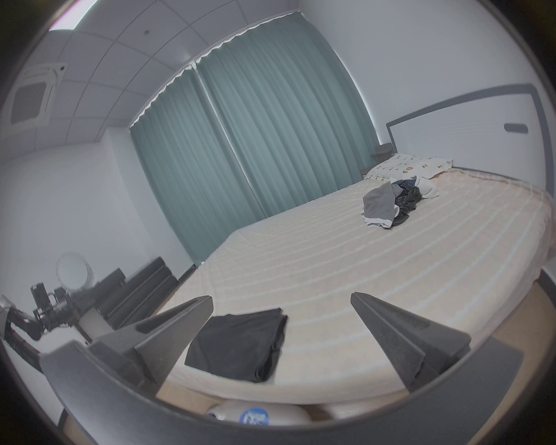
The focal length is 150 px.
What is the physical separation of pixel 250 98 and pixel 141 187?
2.12m

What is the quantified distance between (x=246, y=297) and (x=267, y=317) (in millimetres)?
176

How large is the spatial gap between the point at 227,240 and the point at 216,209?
0.77 m

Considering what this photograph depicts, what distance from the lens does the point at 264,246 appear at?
94.9 centimetres

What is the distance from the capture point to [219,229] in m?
2.16

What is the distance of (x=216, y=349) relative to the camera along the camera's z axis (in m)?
0.34

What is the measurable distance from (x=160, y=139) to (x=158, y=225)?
134.8cm

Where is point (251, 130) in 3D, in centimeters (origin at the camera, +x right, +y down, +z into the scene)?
(-31.5, -110.4, 162.3)

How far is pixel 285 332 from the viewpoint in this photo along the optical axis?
1.124ft

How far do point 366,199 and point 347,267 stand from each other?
1.181 ft

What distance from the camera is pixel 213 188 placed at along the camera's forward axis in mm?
1939

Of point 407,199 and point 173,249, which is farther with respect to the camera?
point 173,249

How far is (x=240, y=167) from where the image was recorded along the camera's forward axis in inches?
70.86

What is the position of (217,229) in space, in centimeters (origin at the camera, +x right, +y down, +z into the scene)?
(-90.5, 9.2, 216.1)

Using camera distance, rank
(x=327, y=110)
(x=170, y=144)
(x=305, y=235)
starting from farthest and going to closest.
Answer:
(x=170, y=144), (x=327, y=110), (x=305, y=235)

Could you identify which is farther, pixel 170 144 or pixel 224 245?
pixel 170 144

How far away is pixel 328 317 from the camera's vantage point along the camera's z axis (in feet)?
1.09

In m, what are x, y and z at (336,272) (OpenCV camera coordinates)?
(0.196, 0.166, 0.472)

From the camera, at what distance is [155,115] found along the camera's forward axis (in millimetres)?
1615

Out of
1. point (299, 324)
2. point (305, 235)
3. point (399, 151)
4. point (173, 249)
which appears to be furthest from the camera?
point (173, 249)

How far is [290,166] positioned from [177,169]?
1.64 metres

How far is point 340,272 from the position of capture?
46.2 centimetres

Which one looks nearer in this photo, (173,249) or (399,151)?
(399,151)
